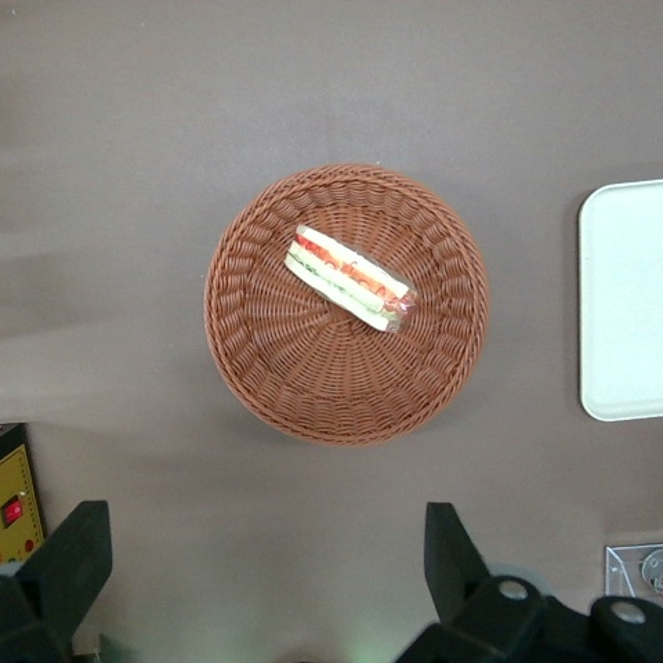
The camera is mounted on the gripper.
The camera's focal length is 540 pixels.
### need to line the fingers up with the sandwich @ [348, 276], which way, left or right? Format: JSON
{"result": "right"}

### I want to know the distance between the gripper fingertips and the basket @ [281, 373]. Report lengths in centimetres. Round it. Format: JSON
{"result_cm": 45}

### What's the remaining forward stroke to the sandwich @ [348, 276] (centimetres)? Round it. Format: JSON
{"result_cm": 35}

